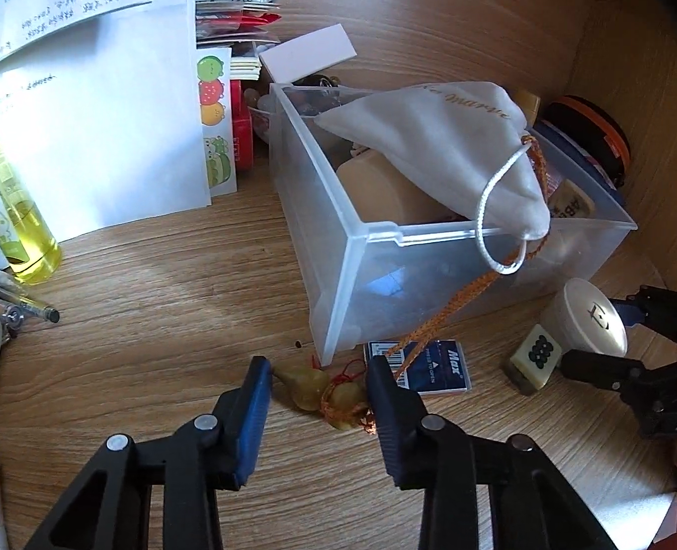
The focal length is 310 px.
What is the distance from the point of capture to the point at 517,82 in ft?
1.090

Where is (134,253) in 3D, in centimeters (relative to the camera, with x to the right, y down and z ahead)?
(-12.9, -1.5, 16.3)

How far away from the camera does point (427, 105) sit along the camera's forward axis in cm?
10.7

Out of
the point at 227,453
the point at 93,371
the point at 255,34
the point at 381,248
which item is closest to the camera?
the point at 227,453

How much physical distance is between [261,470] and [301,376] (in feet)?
0.141

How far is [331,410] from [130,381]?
0.094m

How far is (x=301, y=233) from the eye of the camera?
0.151 meters

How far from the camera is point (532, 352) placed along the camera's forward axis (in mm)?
135

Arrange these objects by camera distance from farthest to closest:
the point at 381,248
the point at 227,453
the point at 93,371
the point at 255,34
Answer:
the point at 255,34
the point at 93,371
the point at 381,248
the point at 227,453

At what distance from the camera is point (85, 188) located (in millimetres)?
146

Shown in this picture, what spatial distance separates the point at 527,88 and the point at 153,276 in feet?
1.750

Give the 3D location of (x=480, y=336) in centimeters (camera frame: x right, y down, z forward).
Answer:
(8.1, 3.4, 15.7)

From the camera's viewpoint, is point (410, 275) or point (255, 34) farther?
point (255, 34)

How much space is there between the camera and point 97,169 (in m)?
0.143

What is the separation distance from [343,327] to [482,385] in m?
0.083

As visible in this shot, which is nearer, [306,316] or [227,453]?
[227,453]

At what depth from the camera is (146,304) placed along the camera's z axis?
0.460 feet

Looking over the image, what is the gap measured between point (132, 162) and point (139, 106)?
0.130 ft

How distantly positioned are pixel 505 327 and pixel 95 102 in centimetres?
27.9

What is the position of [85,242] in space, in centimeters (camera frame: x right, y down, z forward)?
(-18.1, -2.6, 16.3)

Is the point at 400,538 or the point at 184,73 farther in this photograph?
the point at 184,73

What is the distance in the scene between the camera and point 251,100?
0.203 metres

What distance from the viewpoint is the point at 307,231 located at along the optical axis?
0.134 metres
